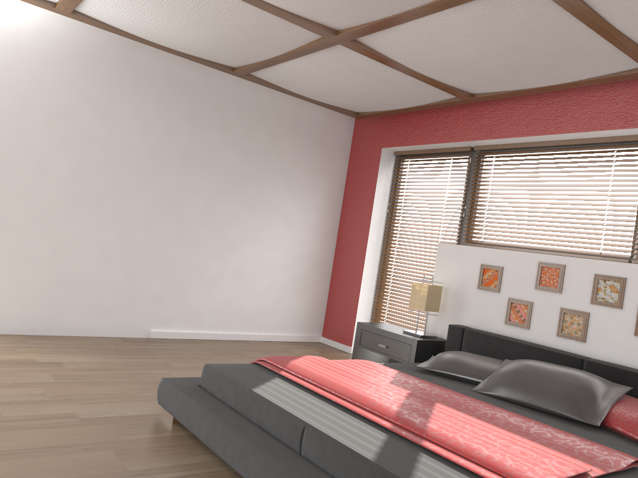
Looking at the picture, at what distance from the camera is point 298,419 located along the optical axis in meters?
2.21

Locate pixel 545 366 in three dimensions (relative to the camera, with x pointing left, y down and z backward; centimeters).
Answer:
(-128, 72, -312)

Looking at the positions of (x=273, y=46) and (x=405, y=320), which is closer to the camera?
(x=273, y=46)

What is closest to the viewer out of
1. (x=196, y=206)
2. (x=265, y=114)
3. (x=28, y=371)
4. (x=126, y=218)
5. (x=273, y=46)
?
(x=28, y=371)

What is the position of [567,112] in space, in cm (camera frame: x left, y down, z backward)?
(-182, -92, -405)

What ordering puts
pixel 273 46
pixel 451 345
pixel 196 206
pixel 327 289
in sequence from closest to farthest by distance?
pixel 273 46
pixel 451 345
pixel 196 206
pixel 327 289

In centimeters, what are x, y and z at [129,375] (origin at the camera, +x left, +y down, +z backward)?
(122, 88, -356)

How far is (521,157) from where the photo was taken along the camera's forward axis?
4581 mm

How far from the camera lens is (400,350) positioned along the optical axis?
4315 millimetres

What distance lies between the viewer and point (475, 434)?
2192 millimetres

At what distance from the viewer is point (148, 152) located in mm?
4684

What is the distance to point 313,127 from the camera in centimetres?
569

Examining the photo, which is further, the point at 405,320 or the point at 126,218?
the point at 405,320

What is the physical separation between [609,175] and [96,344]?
401cm

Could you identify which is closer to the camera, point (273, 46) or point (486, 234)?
point (273, 46)

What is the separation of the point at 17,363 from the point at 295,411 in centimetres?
213

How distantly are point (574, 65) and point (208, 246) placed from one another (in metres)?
3.29

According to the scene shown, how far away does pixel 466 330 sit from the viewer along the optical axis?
4.15 m

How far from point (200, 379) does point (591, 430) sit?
1.98 metres

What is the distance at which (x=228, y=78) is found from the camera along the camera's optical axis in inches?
200

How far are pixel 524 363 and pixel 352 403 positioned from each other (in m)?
1.27

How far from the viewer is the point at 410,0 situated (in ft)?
9.52

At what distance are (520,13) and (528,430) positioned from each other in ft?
6.78
